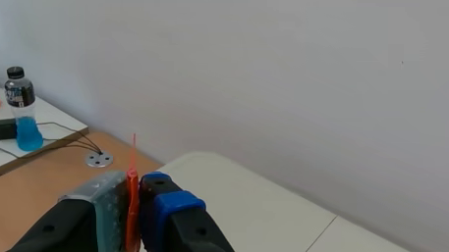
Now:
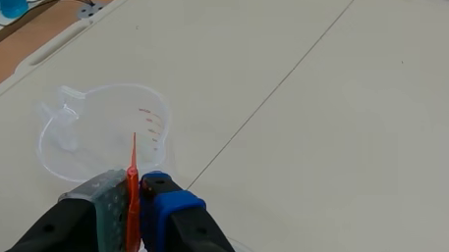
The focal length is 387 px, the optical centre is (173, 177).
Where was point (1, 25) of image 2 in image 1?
[15, 156]
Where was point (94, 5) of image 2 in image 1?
[102, 154]
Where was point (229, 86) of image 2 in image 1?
out of view
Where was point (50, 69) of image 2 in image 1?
hidden
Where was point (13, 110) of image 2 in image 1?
out of view
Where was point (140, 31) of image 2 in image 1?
hidden
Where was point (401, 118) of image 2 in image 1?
out of view
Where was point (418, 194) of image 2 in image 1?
out of view
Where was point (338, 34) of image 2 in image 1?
out of view
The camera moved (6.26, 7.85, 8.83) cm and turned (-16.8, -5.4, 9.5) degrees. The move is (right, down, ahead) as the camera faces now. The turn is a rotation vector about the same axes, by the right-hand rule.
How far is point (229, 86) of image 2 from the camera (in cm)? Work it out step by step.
In image 1: out of view, so can't triangulate
Depth by eye ≈ 39.7 cm
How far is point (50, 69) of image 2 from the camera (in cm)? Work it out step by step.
In image 1: hidden, so can't triangulate
Depth by eye ≈ 45.1 cm
